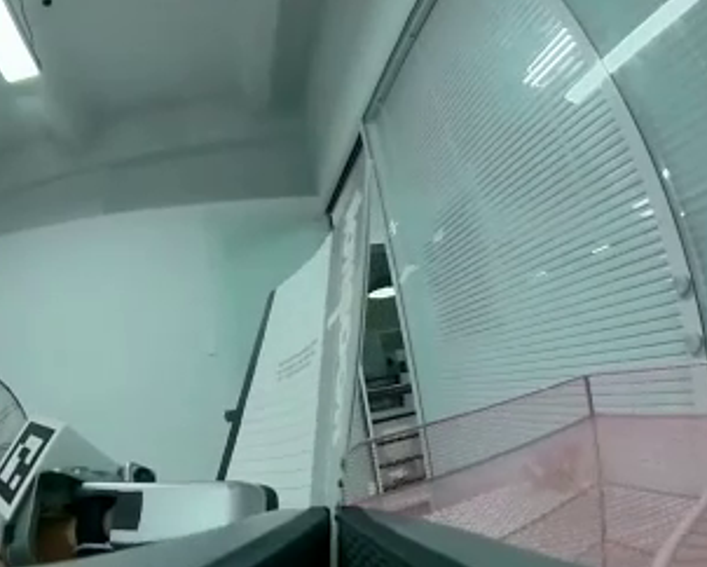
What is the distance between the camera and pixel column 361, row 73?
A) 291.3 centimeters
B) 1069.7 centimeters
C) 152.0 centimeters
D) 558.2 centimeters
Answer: C
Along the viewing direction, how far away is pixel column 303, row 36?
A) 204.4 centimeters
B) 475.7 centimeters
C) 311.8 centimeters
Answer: A
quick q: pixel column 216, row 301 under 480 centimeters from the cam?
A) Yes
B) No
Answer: A
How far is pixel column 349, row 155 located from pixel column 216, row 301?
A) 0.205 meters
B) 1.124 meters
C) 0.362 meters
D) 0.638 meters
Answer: B
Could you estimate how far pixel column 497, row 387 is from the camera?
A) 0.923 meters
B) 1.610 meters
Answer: A
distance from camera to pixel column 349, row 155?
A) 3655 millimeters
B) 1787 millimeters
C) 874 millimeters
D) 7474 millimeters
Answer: B
